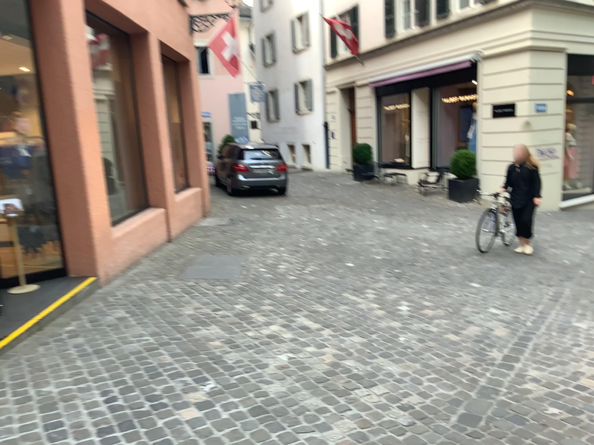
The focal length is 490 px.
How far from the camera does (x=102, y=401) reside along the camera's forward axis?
2648mm

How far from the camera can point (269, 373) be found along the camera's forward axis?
3.04 meters

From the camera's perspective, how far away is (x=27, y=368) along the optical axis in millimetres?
3012

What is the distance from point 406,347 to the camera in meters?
3.54

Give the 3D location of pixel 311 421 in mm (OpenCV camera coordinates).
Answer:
(96, 1008, 2484)

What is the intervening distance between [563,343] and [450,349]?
2.95ft

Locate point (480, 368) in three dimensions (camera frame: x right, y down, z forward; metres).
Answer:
(1.23, 0.95, 3.21)

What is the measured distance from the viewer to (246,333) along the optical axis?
12.2 ft

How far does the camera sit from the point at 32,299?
418cm

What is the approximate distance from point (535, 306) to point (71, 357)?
3.98 metres

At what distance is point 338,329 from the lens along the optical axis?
388cm

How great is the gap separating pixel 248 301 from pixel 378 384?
1882mm

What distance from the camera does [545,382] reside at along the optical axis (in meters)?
3.00

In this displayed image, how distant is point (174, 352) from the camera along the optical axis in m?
3.33

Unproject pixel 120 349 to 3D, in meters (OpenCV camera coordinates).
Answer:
(-1.17, 0.87, 3.35)
